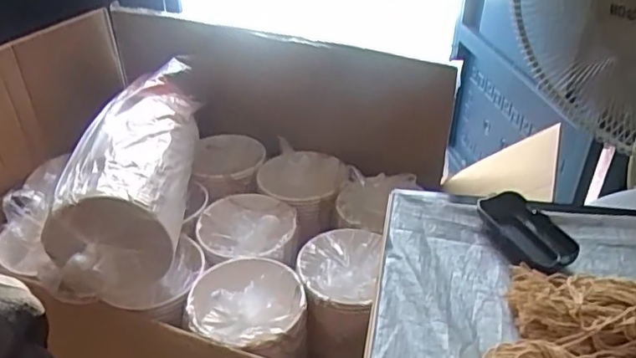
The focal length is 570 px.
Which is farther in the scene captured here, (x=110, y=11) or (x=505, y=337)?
(x=110, y=11)

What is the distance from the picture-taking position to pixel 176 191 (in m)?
0.807

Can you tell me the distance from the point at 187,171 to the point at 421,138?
2.044ft

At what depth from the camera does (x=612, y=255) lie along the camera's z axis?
23.38 inches

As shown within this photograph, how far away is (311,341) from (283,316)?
0.327 ft

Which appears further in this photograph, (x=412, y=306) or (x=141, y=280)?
(x=141, y=280)

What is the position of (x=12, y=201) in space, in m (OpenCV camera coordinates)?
(-0.454, 0.033, 0.848)

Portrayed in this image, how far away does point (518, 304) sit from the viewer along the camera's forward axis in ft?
1.642

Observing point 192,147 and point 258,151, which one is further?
point 258,151

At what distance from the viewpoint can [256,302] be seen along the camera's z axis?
30.69 inches

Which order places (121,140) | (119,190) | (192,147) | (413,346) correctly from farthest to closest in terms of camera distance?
(192,147), (121,140), (119,190), (413,346)

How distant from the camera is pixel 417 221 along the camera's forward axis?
619 mm

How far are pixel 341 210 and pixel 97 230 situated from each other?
1.309ft

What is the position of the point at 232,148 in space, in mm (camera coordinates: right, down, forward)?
(-160, -57, 1065)

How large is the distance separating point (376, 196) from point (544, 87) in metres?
0.798

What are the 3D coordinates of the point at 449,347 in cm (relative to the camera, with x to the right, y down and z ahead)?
(11.2, 14.3, 48.5)

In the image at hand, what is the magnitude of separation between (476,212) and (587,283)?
15.2cm

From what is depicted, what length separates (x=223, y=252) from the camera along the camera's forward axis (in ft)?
2.904

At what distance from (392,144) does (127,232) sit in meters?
0.810

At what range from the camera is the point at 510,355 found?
1.483 feet

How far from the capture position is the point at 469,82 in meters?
1.666

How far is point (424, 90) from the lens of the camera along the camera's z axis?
3.567 ft

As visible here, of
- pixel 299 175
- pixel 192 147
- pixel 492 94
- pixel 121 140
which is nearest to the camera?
pixel 121 140
